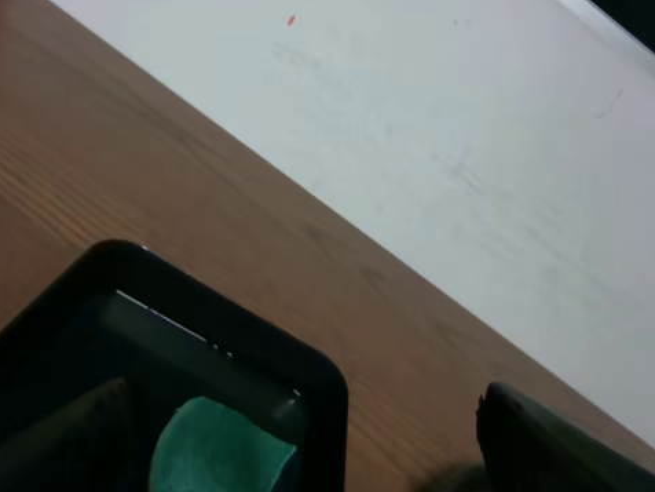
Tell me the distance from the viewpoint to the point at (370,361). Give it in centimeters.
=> That's 41.8 cm.
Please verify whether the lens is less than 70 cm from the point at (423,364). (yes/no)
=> yes
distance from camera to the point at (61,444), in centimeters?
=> Depth: 6.6 cm.
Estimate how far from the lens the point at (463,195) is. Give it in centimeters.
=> It's about 58.6 cm away.
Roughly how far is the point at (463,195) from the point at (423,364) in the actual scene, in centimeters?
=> I'd say 23.4 cm.
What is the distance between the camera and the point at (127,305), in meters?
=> 0.289 m from the camera.
